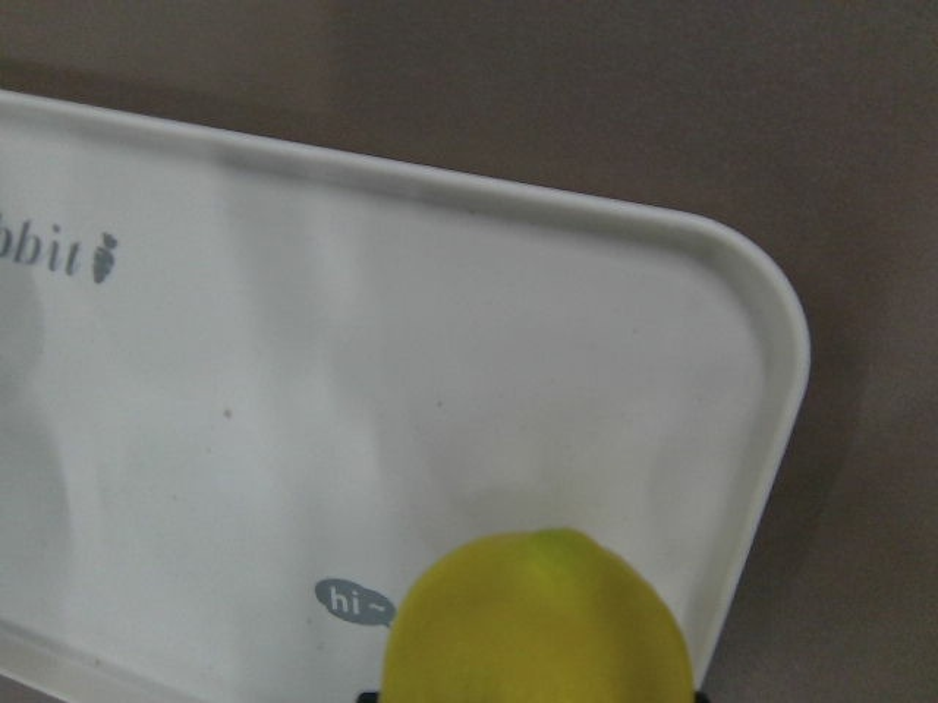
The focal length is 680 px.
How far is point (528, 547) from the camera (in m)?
0.138
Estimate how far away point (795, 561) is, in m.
0.176
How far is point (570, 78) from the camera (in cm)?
15.6
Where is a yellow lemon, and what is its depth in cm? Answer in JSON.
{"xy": [535, 623], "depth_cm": 12.3}
